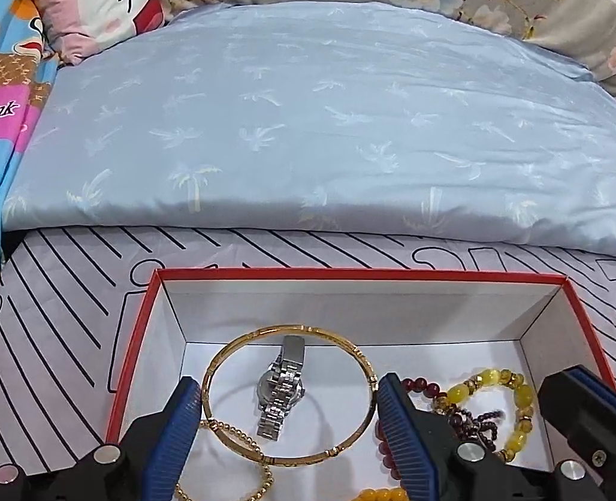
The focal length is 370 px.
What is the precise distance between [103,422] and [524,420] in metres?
0.241

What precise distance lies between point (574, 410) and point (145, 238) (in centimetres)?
28.2

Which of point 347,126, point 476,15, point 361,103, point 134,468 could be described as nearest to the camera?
point 134,468

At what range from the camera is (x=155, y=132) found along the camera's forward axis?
0.317 meters

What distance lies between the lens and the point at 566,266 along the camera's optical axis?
0.882ft

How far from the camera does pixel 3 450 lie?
0.448ft

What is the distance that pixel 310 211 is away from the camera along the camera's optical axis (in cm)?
25.6

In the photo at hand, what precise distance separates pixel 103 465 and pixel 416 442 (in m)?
0.075

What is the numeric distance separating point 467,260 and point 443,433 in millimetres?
208

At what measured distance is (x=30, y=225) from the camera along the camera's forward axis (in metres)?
0.253

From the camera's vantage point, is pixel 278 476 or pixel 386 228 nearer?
pixel 278 476

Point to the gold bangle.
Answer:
(289, 393)

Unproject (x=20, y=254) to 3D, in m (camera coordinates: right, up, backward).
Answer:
(-0.249, 0.002, -0.249)

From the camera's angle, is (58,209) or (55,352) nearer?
(55,352)

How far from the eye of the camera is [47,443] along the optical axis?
0.148 m

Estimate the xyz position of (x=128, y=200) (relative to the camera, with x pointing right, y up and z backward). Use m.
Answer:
(-0.133, 0.040, -0.251)

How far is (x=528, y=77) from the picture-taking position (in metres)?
0.613

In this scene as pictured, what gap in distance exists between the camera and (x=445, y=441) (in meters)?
0.078
